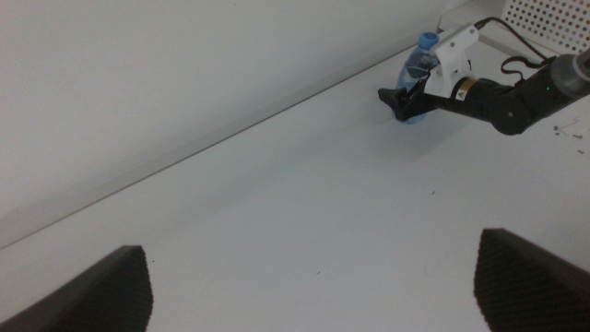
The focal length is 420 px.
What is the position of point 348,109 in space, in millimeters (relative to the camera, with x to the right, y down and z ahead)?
(88, -106, 755)

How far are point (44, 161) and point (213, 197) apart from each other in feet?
0.77

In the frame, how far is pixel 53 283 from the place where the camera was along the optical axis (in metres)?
0.54

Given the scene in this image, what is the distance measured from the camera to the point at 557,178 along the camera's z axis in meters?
0.65

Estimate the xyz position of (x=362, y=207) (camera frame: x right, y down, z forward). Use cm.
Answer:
(9.4, 6.0, 61.9)

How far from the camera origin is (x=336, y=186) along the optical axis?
644mm

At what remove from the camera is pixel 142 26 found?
0.56 m

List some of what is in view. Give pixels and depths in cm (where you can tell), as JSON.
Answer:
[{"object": "black cable", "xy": [516, 59]}, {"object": "white housing", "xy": [452, 61], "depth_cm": 58.2}]

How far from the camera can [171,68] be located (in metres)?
0.63

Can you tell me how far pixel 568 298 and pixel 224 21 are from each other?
0.64 metres

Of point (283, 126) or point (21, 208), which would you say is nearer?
point (21, 208)

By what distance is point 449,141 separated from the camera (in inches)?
27.56

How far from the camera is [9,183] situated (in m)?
0.57

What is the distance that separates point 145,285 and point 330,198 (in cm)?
52.0

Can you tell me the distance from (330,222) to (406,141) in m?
0.21

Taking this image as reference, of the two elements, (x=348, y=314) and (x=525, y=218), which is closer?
(x=348, y=314)

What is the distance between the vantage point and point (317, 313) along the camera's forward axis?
0.52 metres

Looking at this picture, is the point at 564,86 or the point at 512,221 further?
the point at 512,221
